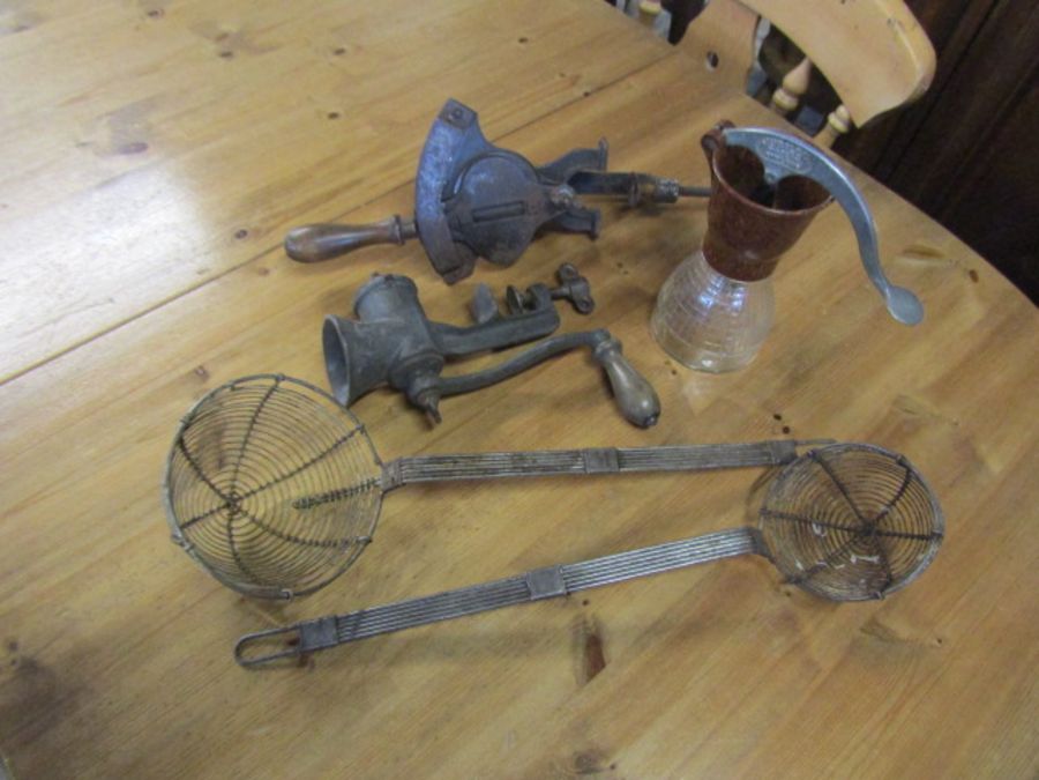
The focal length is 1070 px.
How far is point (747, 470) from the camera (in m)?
0.754
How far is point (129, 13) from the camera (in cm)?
97.1
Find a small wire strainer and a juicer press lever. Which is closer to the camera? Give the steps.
Small wire strainer: at (794, 530), depth ≈ 74.4 cm
Juicer press lever: at (843, 192), depth ≈ 63.9 cm
Comparison: 63.9 < 74.4
Answer: juicer press lever
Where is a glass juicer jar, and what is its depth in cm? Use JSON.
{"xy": [754, 247], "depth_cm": 69.4}
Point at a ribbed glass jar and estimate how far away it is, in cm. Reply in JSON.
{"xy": [711, 317], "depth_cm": 78.5}
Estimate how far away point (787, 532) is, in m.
0.741
